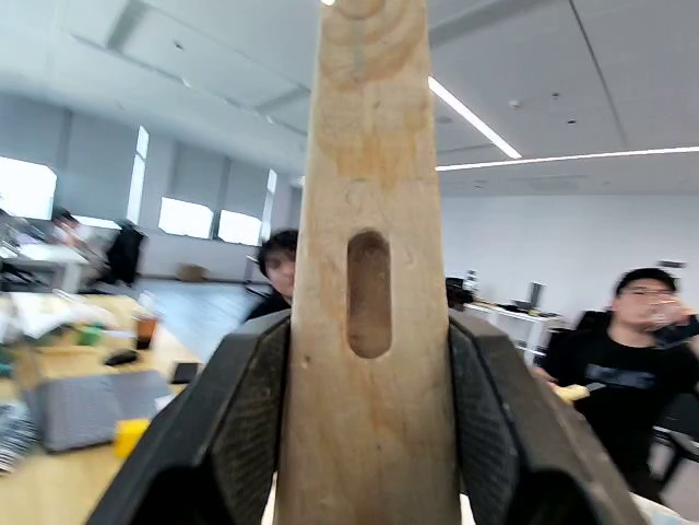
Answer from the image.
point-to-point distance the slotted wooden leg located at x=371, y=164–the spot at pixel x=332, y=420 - 2.7 in
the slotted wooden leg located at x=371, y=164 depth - 3.7 in
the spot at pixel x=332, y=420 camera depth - 2.9 in
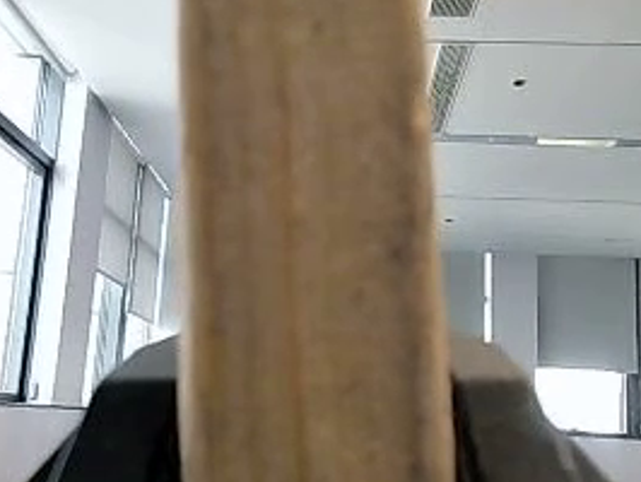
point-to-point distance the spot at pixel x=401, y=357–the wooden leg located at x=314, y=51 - 1.1 in
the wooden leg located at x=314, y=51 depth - 2.6 in
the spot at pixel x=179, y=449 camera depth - 2.6 in
